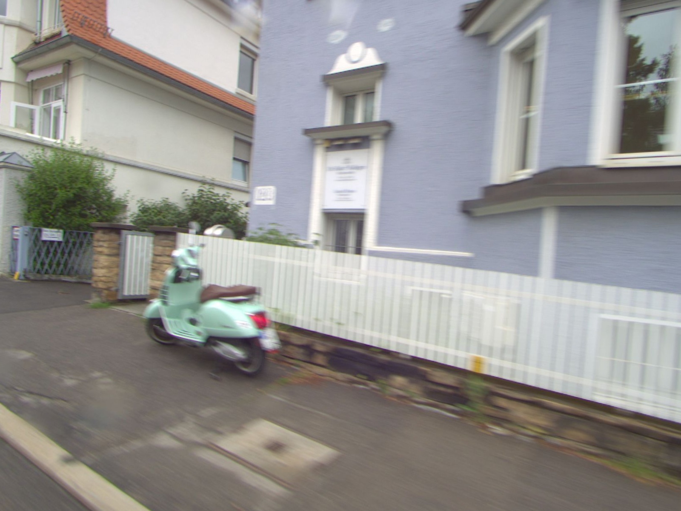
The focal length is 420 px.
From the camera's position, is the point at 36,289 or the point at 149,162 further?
the point at 149,162

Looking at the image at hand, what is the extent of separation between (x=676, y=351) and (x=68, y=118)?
13460mm

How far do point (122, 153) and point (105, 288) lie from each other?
6407mm

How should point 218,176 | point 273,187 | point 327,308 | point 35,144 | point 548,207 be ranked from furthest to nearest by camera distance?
point 218,176, point 35,144, point 273,187, point 327,308, point 548,207

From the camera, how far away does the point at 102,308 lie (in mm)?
6787

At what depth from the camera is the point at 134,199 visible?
12244mm

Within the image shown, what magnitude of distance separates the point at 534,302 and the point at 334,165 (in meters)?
4.22

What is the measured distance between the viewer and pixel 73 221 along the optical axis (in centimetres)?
954

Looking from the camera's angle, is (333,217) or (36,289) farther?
(36,289)

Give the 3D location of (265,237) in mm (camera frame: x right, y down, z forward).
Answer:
(-1098, -252, 6245)

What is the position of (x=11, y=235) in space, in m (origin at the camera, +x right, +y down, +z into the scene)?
(-6.99, -0.41, 9.20)

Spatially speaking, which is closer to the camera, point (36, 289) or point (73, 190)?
point (36, 289)

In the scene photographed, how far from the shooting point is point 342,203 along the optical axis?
267 inches

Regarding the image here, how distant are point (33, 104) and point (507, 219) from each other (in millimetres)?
13724

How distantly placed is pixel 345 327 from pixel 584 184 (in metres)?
2.75

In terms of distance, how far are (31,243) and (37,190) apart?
3.61ft

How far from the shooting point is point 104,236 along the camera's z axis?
274 inches

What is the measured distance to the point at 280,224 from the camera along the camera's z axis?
753cm

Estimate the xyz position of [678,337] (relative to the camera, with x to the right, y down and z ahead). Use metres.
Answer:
(2.94, 0.68, 3.53)

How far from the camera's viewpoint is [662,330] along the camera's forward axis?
302 centimetres

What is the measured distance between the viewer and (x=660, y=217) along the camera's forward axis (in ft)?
12.0

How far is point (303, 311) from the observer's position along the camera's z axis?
4853mm

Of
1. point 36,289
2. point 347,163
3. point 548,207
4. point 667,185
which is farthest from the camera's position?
point 36,289
